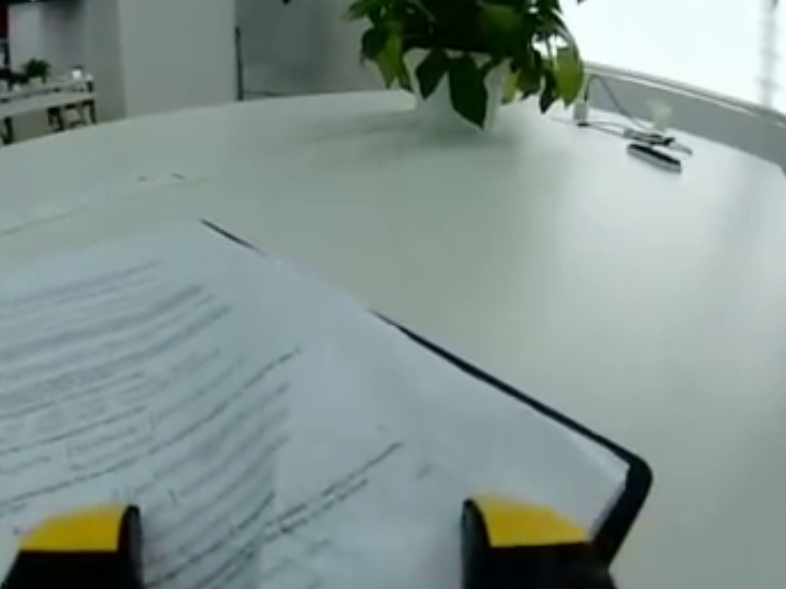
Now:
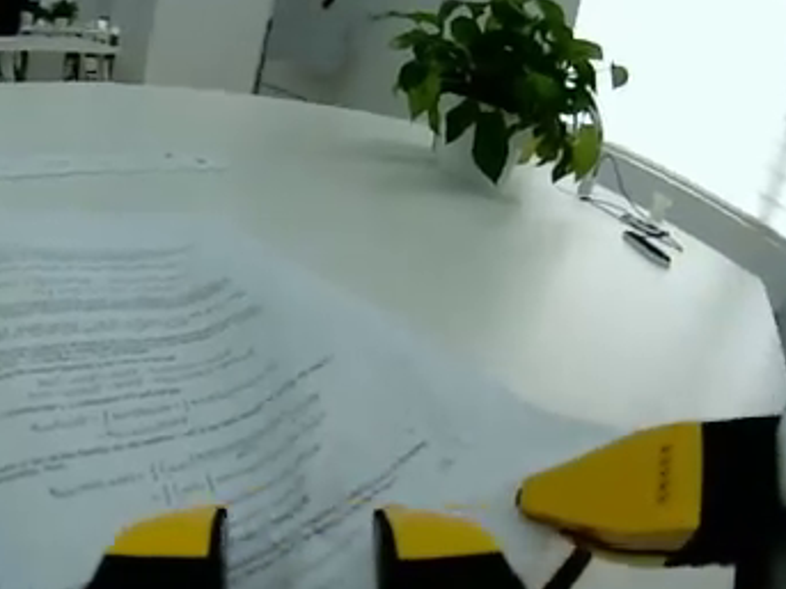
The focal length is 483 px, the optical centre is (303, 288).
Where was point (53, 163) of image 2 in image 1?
[28, 215]
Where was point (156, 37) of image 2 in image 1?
[128, 73]
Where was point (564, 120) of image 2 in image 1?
[537, 48]
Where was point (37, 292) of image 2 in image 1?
[6, 339]
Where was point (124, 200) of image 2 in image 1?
[97, 232]
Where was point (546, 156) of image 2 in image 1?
[528, 89]
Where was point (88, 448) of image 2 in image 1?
[50, 481]
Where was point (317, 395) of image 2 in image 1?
[285, 385]
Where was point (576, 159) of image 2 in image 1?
[560, 84]
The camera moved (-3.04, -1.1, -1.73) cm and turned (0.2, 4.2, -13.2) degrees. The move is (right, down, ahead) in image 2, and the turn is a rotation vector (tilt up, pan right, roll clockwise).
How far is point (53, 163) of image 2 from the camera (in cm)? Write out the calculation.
Match in image 1: (28, 215)
Lens distortion: too large to triangulate
Estimated depth ≈ 38.4 cm
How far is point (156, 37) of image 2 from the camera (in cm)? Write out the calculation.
Match in image 1: (128, 73)
Lens distortion: too large to triangulate
Estimated depth ≈ 232.5 cm
